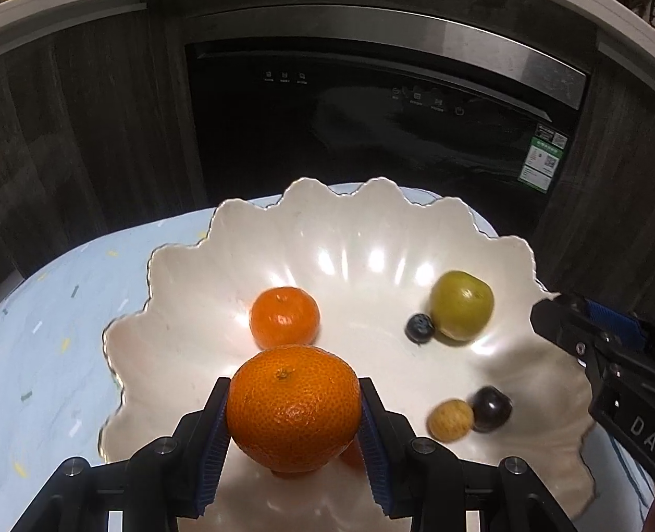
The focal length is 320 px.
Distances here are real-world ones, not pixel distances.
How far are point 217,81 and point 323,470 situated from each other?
55.0 centimetres

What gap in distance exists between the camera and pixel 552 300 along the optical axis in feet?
0.422

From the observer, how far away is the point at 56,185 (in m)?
0.342

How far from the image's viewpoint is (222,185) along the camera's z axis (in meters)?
0.608

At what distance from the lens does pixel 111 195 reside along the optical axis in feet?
1.480

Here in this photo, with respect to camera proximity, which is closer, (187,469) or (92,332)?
(187,469)

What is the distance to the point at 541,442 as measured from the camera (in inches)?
5.46

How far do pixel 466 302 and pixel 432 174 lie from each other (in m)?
0.275

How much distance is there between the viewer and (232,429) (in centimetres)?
8.7

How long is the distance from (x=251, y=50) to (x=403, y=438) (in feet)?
1.672

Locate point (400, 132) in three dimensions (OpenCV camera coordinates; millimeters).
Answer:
(101, -181, 399)

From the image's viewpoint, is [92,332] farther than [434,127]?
No

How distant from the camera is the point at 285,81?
1.359 ft

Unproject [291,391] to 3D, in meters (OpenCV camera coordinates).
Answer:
(-0.010, 0.037, 0.089)

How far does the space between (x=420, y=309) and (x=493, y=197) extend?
10.00 inches

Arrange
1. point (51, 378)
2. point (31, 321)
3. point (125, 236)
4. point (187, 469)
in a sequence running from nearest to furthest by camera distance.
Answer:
point (187, 469), point (51, 378), point (31, 321), point (125, 236)

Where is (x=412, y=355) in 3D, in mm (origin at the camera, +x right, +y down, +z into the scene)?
(60, 60, 211)

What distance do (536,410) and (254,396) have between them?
0.590 ft

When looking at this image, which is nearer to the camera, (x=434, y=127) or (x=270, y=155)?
(x=434, y=127)

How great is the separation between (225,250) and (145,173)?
1.389 ft

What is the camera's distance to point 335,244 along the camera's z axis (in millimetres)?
251

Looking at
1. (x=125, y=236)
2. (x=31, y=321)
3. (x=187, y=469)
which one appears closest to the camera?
(x=187, y=469)

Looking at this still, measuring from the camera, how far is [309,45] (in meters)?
0.364
